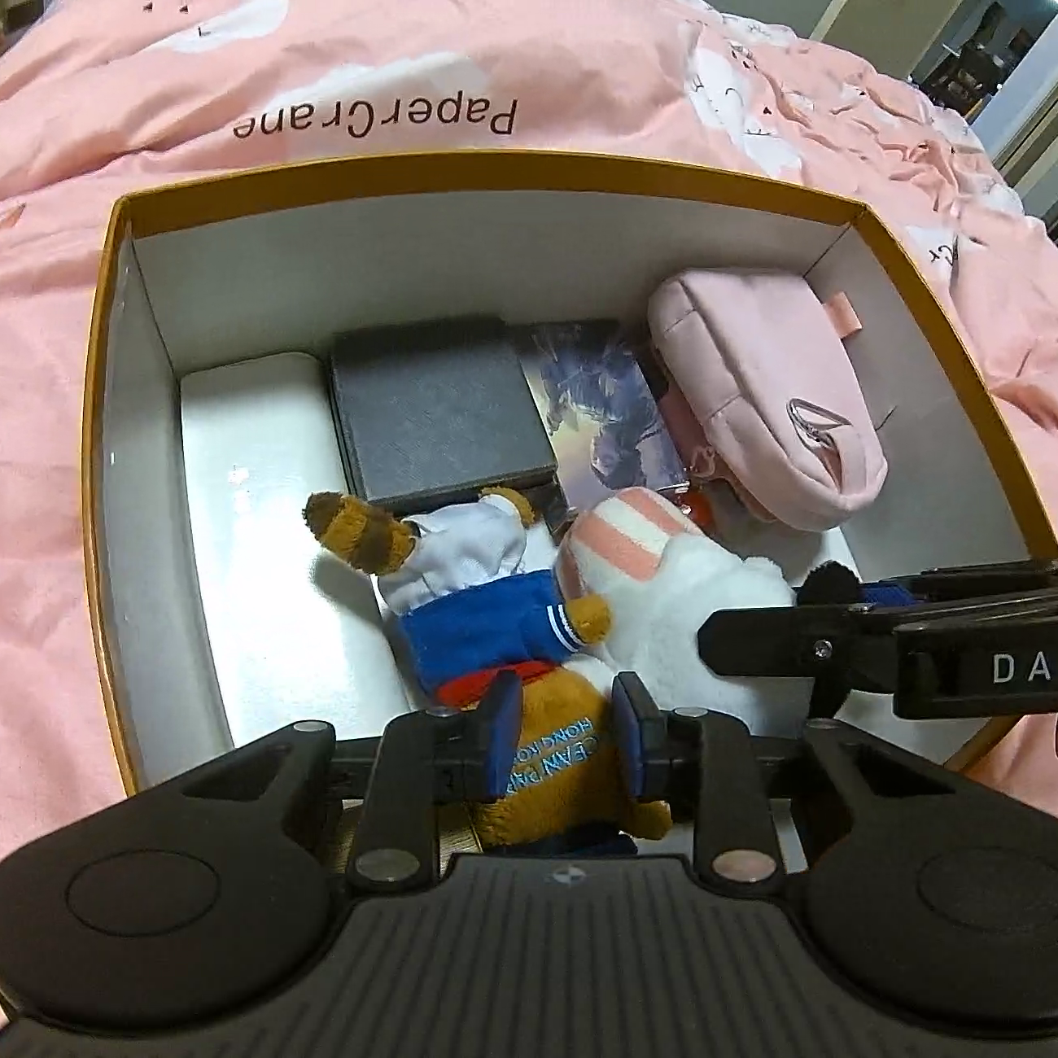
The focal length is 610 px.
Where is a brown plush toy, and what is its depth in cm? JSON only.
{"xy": [477, 615], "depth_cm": 16.5}
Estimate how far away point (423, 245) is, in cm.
18.3
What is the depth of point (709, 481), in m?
0.259
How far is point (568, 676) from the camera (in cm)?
15.5
